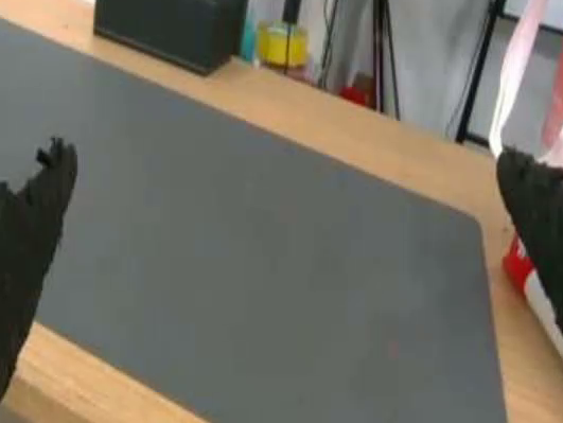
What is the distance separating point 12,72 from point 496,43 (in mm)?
2687

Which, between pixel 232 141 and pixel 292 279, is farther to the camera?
pixel 232 141

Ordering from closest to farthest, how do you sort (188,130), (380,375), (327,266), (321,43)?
(380,375)
(327,266)
(188,130)
(321,43)

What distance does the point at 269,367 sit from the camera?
358 millimetres

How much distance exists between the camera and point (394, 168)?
685 mm

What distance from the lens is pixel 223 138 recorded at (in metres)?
0.61

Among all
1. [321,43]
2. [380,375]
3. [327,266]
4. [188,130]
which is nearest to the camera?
[380,375]

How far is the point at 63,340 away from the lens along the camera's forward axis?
0.32m

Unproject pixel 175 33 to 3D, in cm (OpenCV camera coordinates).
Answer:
(-16.0, -20.1, 75.6)

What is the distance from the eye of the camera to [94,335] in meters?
0.34

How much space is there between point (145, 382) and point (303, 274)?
170 millimetres

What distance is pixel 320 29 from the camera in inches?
81.23

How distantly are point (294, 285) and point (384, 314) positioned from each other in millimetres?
76

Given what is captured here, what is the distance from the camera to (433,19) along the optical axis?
3.06 metres

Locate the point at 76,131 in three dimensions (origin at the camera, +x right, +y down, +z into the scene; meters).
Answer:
(-0.217, -0.063, 0.528)

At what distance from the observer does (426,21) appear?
3075mm

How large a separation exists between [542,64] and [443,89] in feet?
1.77

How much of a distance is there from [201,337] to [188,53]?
1.562 feet

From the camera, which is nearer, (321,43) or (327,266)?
(327,266)

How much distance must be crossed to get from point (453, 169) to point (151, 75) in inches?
17.29

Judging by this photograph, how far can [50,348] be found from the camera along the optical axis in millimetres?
317

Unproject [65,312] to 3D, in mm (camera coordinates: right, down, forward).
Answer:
(-146, 51, 342)
